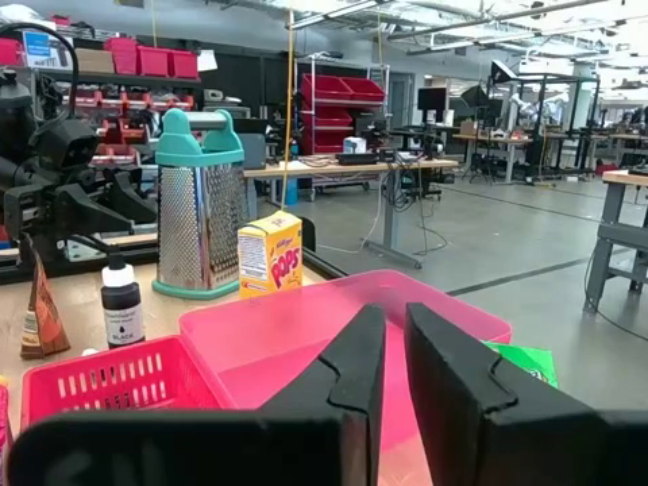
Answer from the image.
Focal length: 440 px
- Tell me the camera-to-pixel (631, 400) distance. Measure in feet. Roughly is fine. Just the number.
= 6
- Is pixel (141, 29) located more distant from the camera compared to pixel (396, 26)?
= No.
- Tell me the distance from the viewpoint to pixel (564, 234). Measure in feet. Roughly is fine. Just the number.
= 14
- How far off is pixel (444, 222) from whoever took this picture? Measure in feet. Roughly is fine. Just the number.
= 15
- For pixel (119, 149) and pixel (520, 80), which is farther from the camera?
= pixel (520, 80)
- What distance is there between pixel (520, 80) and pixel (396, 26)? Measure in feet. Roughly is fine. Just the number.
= 6
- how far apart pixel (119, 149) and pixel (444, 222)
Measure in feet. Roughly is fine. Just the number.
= 11
